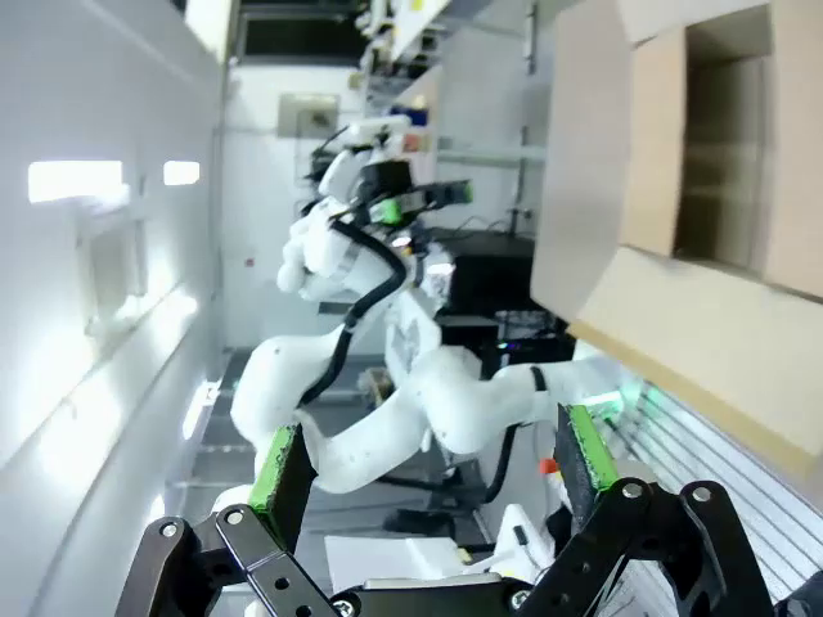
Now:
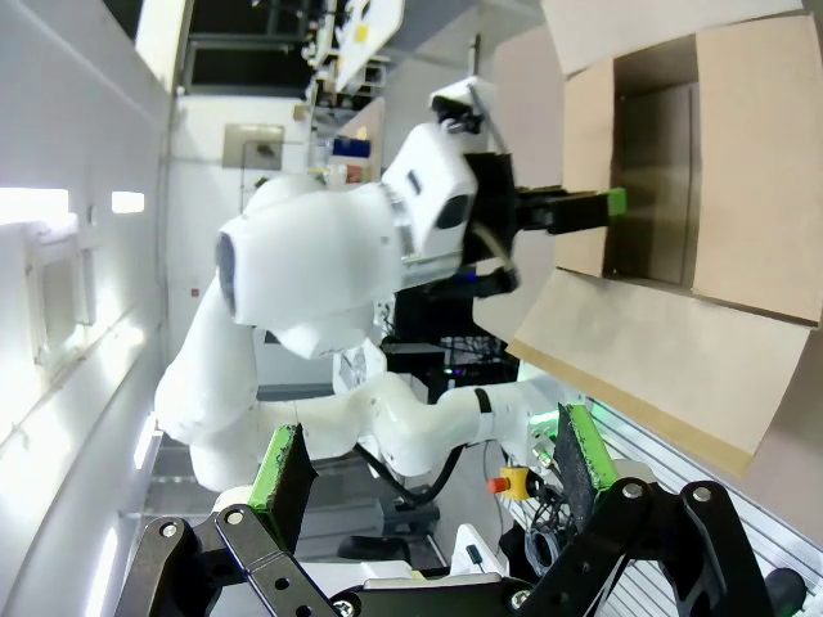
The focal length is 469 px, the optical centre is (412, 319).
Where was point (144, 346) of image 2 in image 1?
[197, 315]
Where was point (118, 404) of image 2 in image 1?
[169, 373]
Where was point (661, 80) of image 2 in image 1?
[733, 51]
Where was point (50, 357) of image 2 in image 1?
[101, 328]
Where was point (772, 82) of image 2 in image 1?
out of view
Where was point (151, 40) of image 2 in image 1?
[201, 12]
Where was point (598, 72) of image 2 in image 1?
[668, 41]
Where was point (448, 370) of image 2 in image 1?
[502, 345]
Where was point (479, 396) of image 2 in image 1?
[534, 374]
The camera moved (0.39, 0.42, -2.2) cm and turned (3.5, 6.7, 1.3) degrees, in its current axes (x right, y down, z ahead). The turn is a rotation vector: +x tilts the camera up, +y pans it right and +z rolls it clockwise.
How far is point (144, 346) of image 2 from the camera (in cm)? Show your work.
In image 1: (197, 315)
Lens distortion: too large to triangulate
Estimated depth ≈ 419.7 cm
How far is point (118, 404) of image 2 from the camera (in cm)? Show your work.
In image 1: (169, 373)
Lens distortion: too large to triangulate
Estimated depth ≈ 338.6 cm
